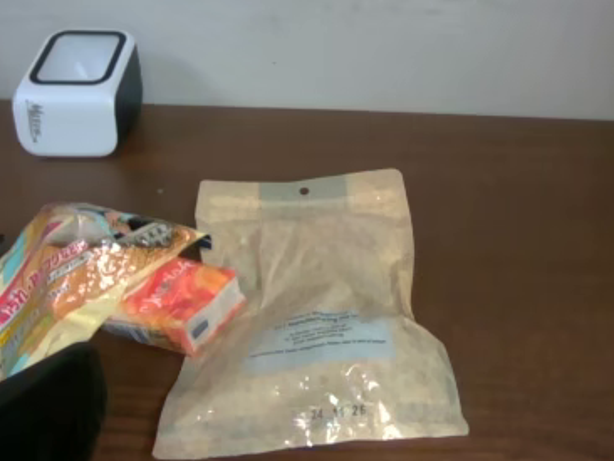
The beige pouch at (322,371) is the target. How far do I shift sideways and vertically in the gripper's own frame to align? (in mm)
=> 21 to the left and 126 down
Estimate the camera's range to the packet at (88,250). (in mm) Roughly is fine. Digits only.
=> 302
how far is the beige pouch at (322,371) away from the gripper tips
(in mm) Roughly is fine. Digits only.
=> 181
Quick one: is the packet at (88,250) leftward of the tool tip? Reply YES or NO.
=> YES
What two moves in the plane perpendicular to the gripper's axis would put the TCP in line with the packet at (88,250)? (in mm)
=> 155 to the left and 93 down
